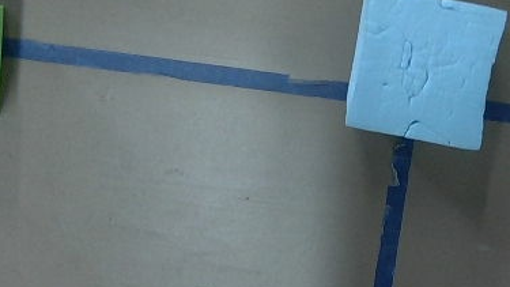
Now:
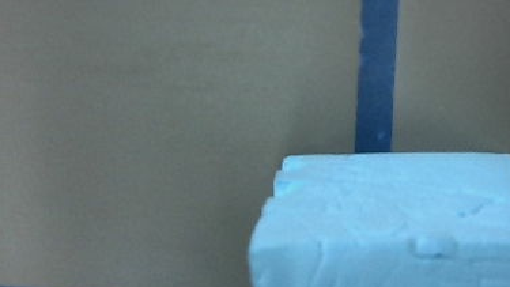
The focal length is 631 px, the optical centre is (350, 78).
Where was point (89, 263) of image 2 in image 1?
[260, 52]
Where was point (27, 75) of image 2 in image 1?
out of view
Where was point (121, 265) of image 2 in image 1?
[279, 55]
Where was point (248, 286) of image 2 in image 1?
[349, 70]
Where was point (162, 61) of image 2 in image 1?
out of view
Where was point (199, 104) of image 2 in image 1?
out of view
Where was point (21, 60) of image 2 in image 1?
out of view
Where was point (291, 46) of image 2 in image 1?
out of view
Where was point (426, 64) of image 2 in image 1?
out of view
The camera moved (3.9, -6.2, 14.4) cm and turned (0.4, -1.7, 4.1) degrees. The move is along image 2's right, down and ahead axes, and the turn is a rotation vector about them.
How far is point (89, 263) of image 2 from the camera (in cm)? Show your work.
Match in image 1: (260, 52)
Lens distortion: small
With the camera's turn undone = (260, 52) rotated by (-0.4, 1.7, -4.1) degrees = (278, 62)
Disparity in y = 62 - 263 = -201 px
Pixels from centre = 62 - 78 = -16 px
Depth = (focal length × move down - pixels from centre × move ahead) / disparity = (631 × (-6.2) - (-16) × 14.4) / (-201) = (-3912.2 - (-230.4)) / (-201) = -3681.8 / (-201) = 18.3 cm
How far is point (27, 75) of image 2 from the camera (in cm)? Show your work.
Match in image 1: out of view, so can't triangulate
Depth ≈ 17.6 cm
